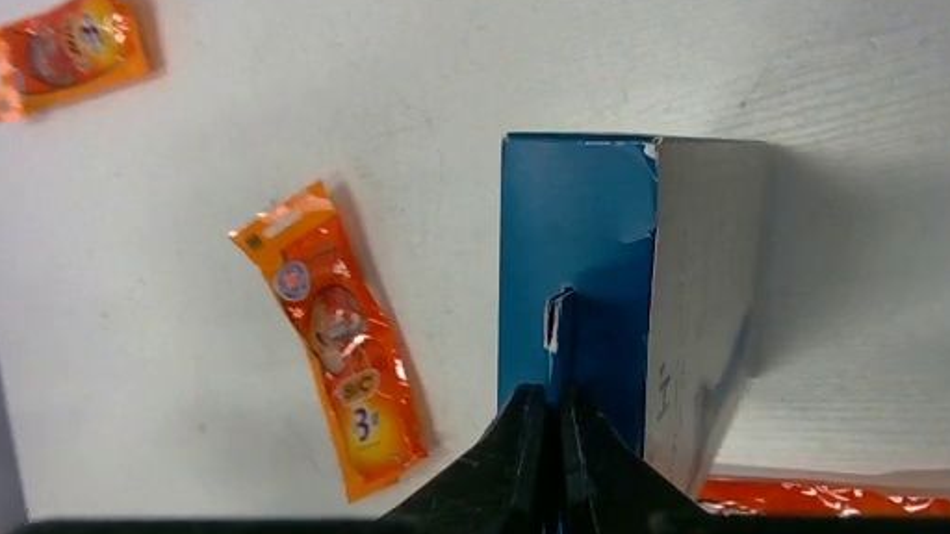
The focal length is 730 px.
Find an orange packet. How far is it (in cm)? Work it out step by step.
Position in the image: (295, 243)
Endpoints: (278, 205), (398, 474)
Span in pixels = sqrt((398 - 278)**2 + (474 - 205)**2) = 295 px
Actual span ~ 17.7 cm
Depth = focal length * actual span / span in pixels = 730 * 17.7 / 295 = 43.8 cm
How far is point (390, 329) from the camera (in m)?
0.438
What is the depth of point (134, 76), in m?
0.508
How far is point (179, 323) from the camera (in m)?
0.539
